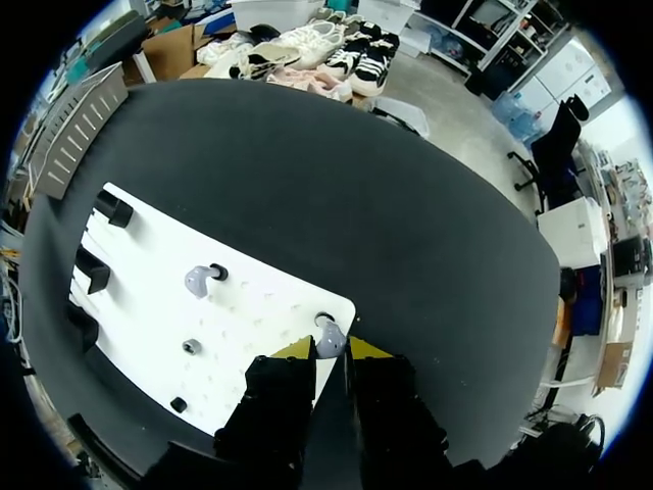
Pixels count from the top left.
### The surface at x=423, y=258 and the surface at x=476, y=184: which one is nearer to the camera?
Out of the surface at x=423, y=258 and the surface at x=476, y=184, closest to the camera is the surface at x=423, y=258.

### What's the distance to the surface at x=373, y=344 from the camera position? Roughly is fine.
From where the picture was taken, the surface at x=373, y=344 is about 6 in away.

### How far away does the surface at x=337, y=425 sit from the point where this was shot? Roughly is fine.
The depth of the surface at x=337, y=425 is 5 in.

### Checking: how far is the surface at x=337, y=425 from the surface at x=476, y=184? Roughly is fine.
In the real scene, the surface at x=337, y=425 and the surface at x=476, y=184 are separated by 11 in, point to point.

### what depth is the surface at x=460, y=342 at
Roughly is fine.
In camera coordinates, the surface at x=460, y=342 has a depth of 7 in.

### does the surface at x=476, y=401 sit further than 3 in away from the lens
yes

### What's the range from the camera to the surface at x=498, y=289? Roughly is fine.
From where the picture was taken, the surface at x=498, y=289 is about 7 in away.

